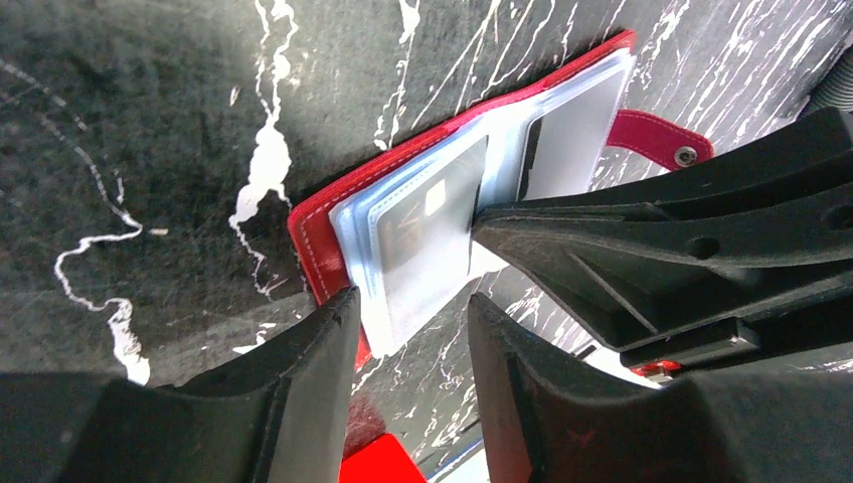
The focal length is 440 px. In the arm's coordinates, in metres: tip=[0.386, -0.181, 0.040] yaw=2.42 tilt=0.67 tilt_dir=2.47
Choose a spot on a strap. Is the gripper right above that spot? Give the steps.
Strap: pixel (676, 148)
Going straight down, the gripper lands at: (392, 276)
Gap right in the picture ≈ 0.141 m
Gap up in the picture ≈ 0.008 m
Picture right, in the arm's axes = (cos(yaw), sin(yaw)) = (cos(2.42), sin(2.42)) = (-0.751, 0.661)
Picture up, in the arm's axes = (-sin(yaw), cos(yaw)) = (-0.661, -0.751)
Move = gap right × picture right + gap up × picture up = 0.141 × (-0.751, 0.661) + 0.008 × (-0.661, -0.751) = (-0.111, 0.087) m
Goal = tip + move = (0.386, -0.181) + (-0.111, 0.087) = (0.275, -0.094) m
Distance to move = √((-0.111)² + 0.087²) = 0.141 m
Lined up (within 0.02 m)? 0.141 ≥ 0.02, so no
